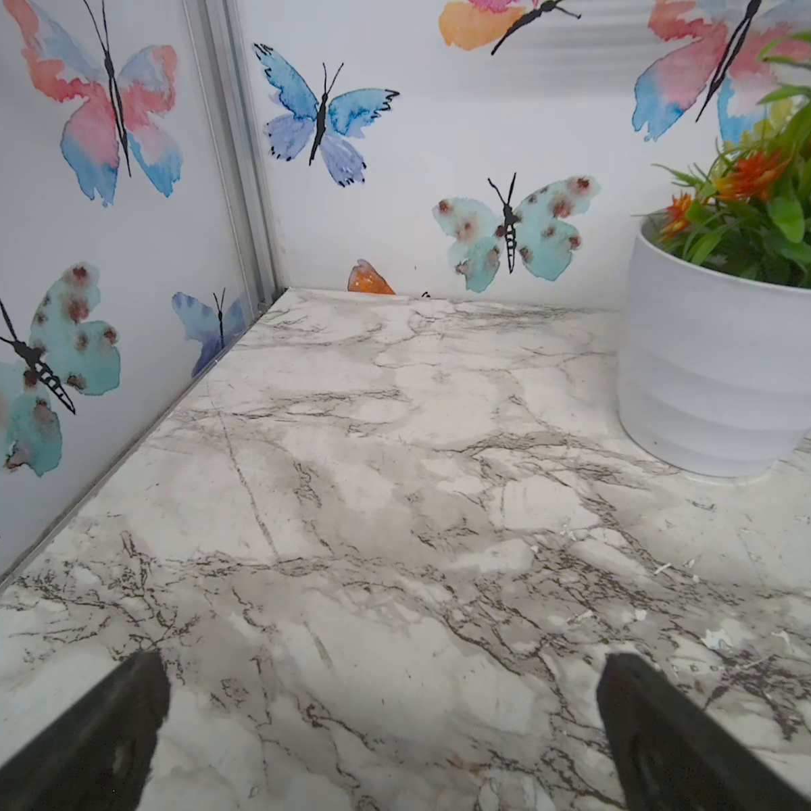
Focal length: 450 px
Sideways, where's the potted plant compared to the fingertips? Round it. right: 18 centimetres
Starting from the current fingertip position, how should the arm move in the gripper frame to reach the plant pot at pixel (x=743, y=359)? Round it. right: 17 centimetres; up: 1 centimetre; forward: 14 centimetres
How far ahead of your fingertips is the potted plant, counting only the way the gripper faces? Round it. 14 centimetres
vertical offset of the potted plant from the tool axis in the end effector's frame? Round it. up: 5 centimetres
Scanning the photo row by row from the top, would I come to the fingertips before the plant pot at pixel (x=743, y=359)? no
